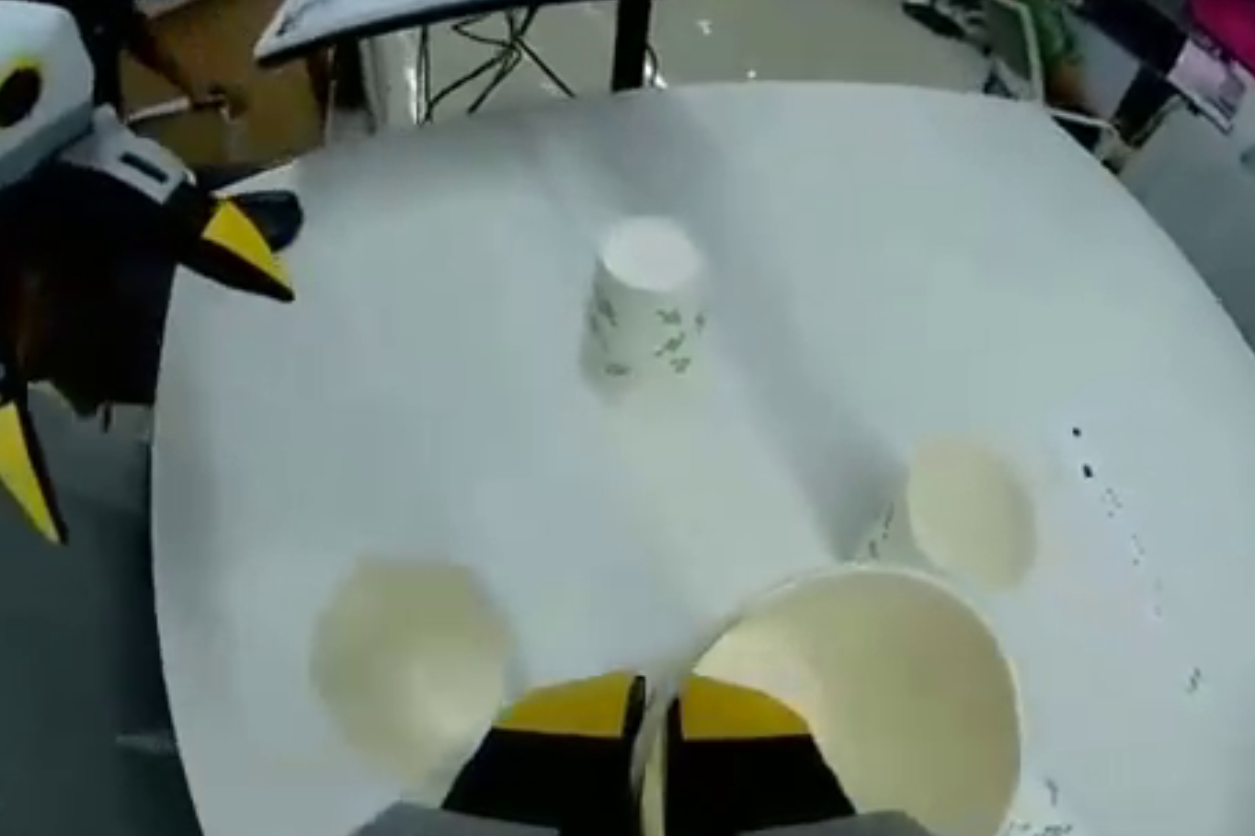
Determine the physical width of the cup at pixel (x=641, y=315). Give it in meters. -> Best guess: 0.056 m.
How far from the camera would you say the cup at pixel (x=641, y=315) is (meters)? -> The depth is 0.278 m.
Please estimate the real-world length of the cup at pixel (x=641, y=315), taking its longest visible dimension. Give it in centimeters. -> It comes to about 8.4 cm.
